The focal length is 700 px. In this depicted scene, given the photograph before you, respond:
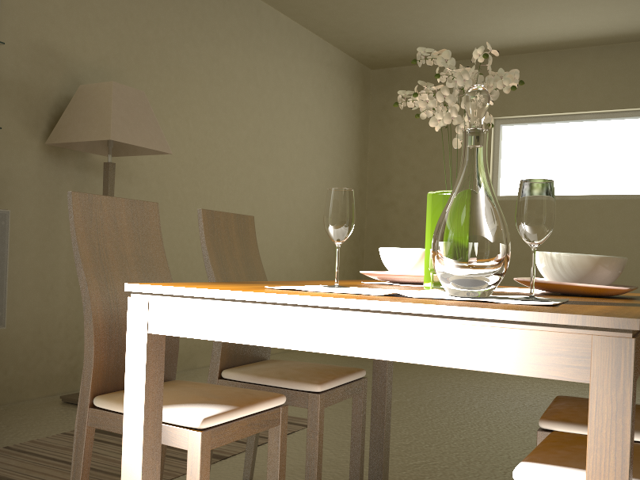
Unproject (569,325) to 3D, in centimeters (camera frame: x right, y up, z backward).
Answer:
(38, -13, -108)

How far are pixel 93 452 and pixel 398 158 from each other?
5.44 metres

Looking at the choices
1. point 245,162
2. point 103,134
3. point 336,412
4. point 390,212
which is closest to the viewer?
point 103,134

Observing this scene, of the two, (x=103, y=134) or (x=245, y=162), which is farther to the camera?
(x=245, y=162)

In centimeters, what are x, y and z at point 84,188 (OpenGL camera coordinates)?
(-143, 31, -422)

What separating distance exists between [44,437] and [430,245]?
2231 mm

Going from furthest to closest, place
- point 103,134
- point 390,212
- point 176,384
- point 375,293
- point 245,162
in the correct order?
point 390,212, point 245,162, point 103,134, point 176,384, point 375,293

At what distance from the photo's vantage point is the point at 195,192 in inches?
204

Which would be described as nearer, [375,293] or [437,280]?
[375,293]

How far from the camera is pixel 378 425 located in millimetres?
2653

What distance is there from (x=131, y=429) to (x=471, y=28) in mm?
5761

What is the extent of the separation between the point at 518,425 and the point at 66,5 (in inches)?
137

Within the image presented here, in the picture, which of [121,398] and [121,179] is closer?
[121,398]

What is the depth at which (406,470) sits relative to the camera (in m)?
2.89

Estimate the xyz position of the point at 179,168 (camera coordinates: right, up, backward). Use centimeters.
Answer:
(-100, 51, -501)

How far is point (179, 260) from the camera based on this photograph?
16.5ft

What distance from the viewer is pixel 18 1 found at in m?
3.80

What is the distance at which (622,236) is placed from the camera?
6.64 meters

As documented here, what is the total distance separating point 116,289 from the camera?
1945 millimetres

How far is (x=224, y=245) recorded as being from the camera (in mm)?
2502

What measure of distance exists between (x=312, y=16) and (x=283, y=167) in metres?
1.34

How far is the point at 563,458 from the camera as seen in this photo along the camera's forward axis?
1.40 m

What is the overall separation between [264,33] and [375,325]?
513 centimetres
